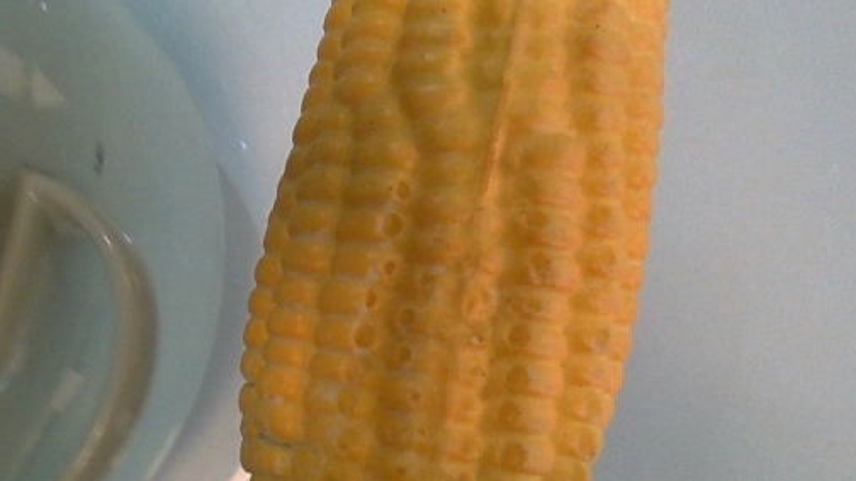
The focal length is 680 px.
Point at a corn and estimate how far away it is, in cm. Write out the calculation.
Location: (442, 316)
Edge pixels: (257, 286), (629, 348)
Apparent span = sqrt((629 - 257)^2 + (348 - 286)^2) = 377 px
True span ≈ 4.1 cm
Depth = focal length * true span / apparent span = 680 * 4.1 / 377 = 7.4 cm
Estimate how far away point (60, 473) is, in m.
0.14
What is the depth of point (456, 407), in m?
0.07
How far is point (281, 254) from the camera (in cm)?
7.7
